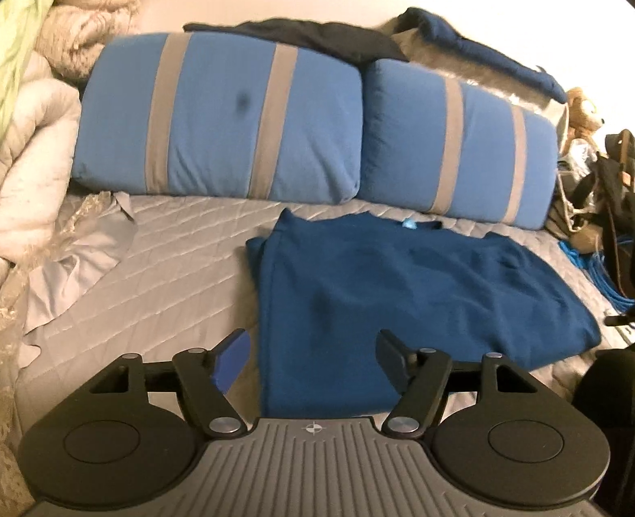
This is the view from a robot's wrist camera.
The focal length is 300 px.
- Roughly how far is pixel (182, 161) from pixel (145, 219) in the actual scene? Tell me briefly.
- Roughly 4.7 inches.
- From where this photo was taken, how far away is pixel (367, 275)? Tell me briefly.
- About 15.3 inches from the camera.
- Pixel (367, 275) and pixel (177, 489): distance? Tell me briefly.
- About 14.3 inches apart.
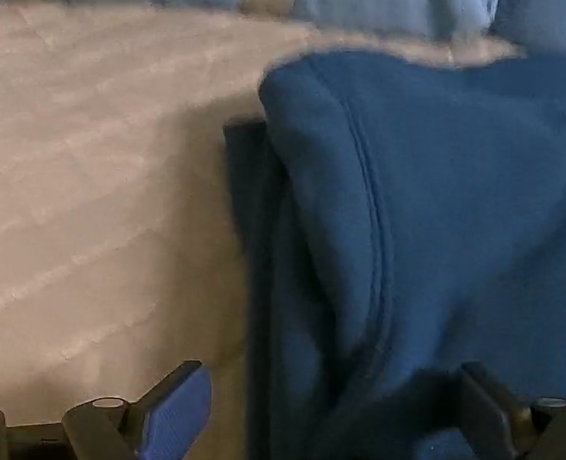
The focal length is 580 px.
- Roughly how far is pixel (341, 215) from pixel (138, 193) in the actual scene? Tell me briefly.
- Roughly 5.2 inches.
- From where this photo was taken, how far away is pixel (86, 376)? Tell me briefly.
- About 8.4 inches from the camera.
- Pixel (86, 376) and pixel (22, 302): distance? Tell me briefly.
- About 1.9 inches apart.
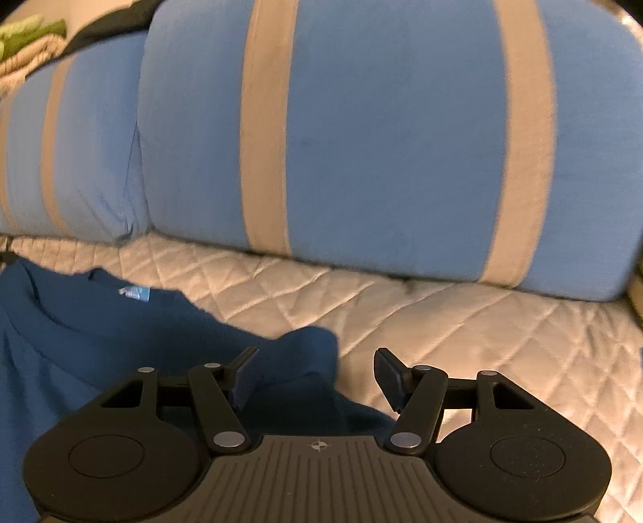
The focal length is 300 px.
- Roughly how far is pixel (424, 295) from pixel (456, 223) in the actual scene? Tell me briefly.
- Roughly 2.6 inches.
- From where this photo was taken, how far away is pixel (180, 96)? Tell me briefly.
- About 9.1 inches from the camera.
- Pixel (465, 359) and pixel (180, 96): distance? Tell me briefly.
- About 13.1 inches apart.
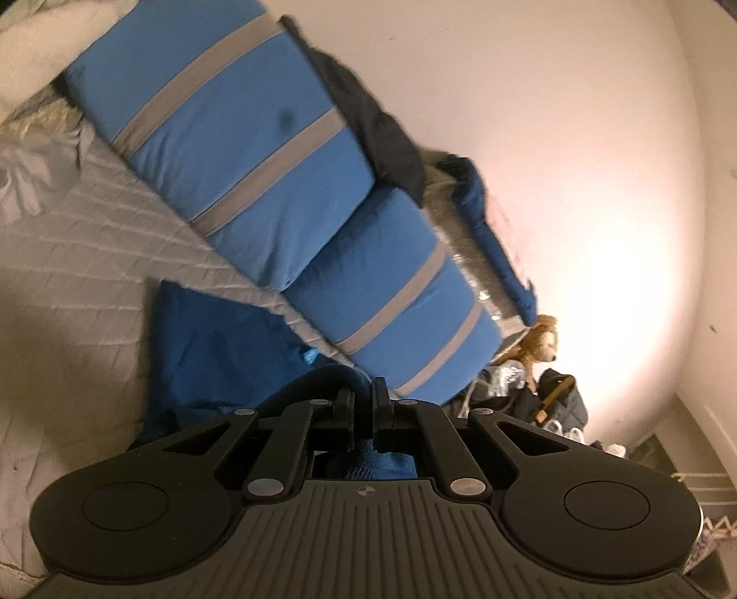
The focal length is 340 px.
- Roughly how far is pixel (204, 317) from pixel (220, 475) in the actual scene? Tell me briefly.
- Roughly 14.9 inches.
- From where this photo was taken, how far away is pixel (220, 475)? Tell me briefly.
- About 2.5 inches from the camera.
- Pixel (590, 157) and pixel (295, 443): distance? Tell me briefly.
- About 52.8 inches apart.
